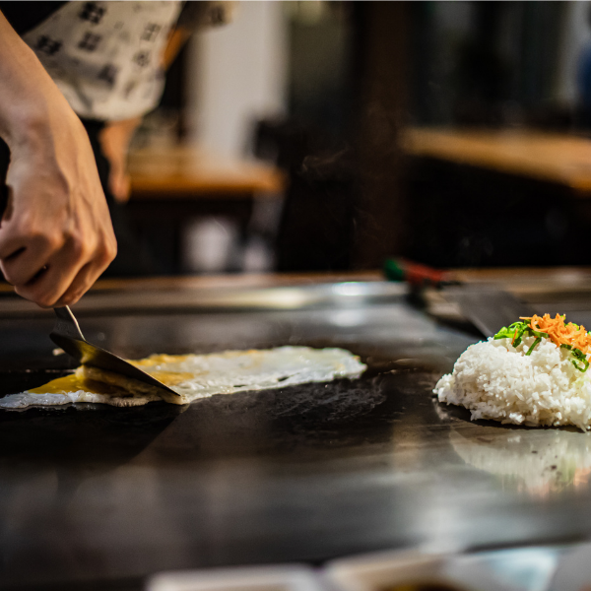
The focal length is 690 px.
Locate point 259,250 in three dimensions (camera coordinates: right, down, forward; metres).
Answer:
(-0.24, -0.29, 4.51)

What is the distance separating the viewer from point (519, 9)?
747cm

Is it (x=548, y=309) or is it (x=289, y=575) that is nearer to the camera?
(x=289, y=575)

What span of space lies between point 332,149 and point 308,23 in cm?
336

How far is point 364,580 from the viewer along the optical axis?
0.44 meters

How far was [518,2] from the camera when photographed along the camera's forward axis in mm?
7461

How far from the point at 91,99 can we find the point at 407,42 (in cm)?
226

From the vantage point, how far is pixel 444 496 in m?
0.56

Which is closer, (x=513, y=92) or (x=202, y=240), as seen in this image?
(x=202, y=240)

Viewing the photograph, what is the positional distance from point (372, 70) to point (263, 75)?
364cm

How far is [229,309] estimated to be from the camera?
1131 mm

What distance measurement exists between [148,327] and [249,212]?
1956mm

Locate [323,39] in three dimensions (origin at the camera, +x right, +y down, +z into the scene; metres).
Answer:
(0.28, -2.58, 6.92)

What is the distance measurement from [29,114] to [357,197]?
277cm

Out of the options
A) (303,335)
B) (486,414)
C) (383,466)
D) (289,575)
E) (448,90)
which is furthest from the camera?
(448,90)

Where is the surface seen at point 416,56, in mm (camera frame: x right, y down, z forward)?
(1218, -2412, 6934)

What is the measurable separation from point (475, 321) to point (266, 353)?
0.31 metres

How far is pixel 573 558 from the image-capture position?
18.7 inches

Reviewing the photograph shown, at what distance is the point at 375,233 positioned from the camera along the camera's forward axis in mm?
3463

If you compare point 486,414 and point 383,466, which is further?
point 486,414

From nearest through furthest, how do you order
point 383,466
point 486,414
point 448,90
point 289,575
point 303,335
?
1. point 289,575
2. point 383,466
3. point 486,414
4. point 303,335
5. point 448,90

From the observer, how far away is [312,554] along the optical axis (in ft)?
1.58

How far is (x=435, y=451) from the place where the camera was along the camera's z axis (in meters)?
0.65
